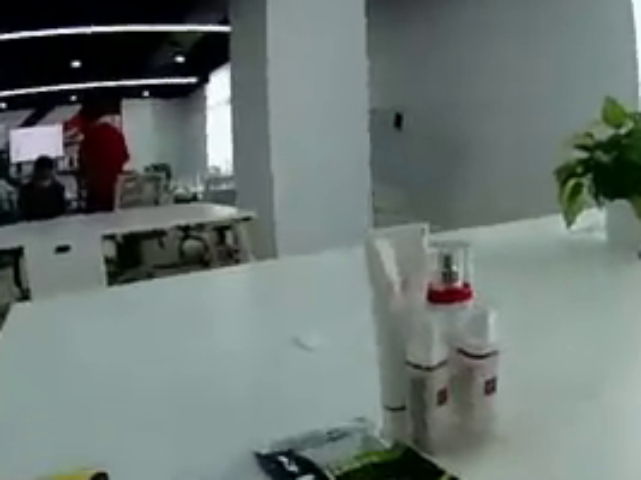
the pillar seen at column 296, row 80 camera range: 113.9 inches
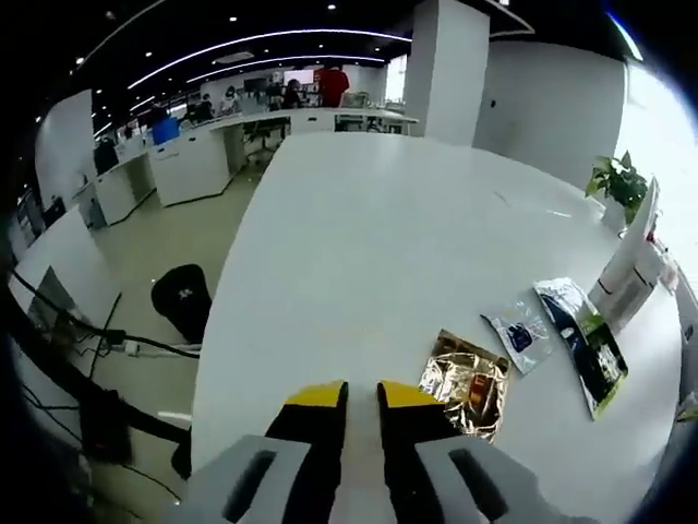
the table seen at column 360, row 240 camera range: 9.0 inches
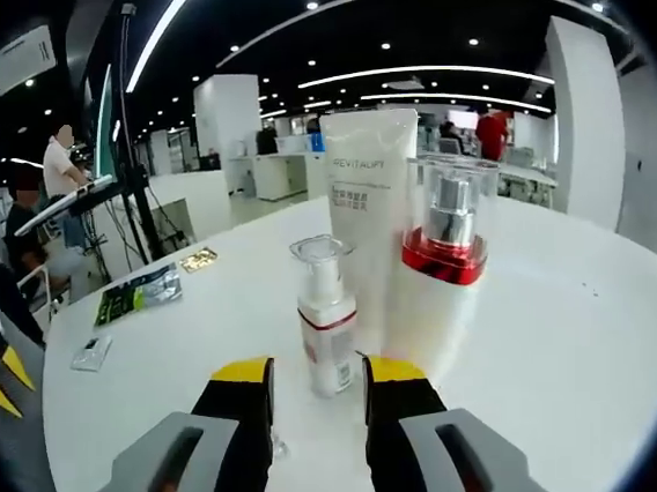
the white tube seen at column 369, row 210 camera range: 4.8 inches
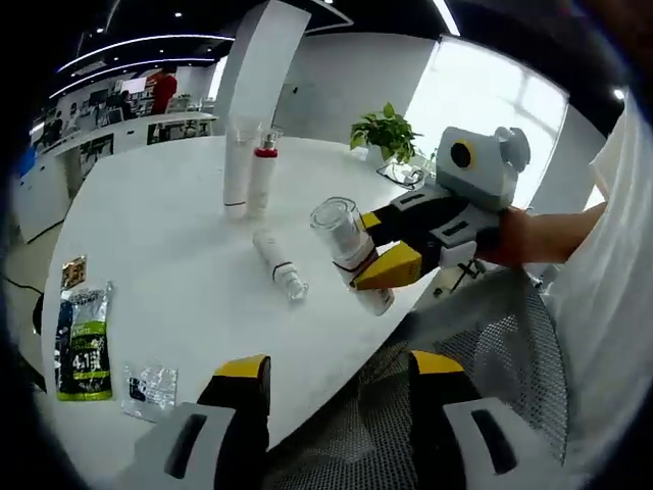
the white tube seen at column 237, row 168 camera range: 11.7 inches
